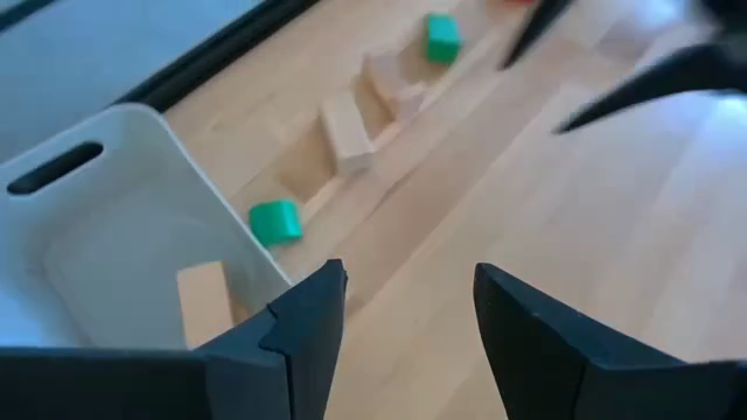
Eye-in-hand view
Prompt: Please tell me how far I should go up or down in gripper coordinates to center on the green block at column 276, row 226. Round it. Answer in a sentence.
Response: For the arm to point straight at the green block at column 276, row 226, its up/down shift in the gripper's own frame is 5 centimeters down.

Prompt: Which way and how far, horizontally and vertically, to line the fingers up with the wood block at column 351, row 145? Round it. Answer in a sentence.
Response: The sideways and vertical offset from the gripper's axis to the wood block at column 351, row 145 is 3 centimeters left and 0 centimeters up.

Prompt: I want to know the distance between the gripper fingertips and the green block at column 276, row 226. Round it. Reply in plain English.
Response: Distance from the fingertips to the green block at column 276, row 226: 20 centimeters.

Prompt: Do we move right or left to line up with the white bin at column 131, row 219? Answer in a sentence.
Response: For alignment with the white bin at column 131, row 219, the direction of travel is left.

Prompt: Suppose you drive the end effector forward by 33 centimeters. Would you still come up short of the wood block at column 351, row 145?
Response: No

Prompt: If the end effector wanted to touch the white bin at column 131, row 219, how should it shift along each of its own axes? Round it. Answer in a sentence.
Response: The fingertips will meet the white bin at column 131, row 219 after a gripper-frame move of 20 centimeters left, 5 centimeters down and 18 centimeters forward.

